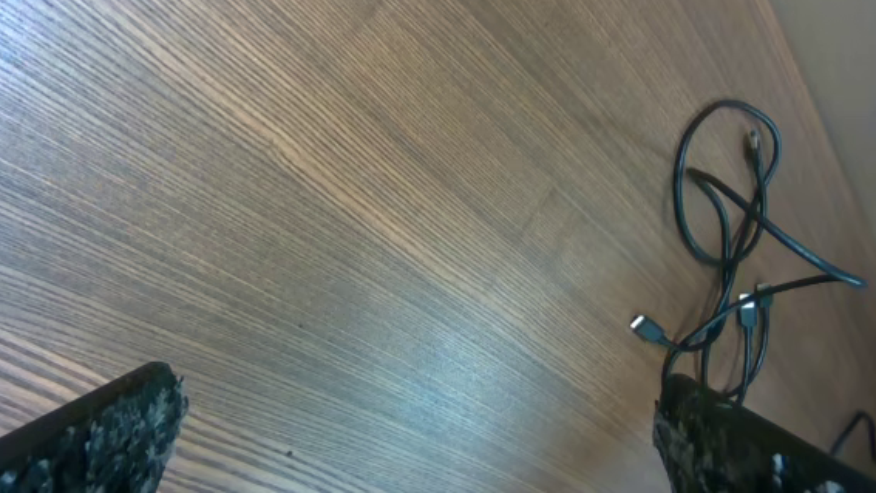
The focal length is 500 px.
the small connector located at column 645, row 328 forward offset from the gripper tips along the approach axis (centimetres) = 26
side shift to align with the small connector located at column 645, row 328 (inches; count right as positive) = +7
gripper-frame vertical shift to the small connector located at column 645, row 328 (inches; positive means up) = -8
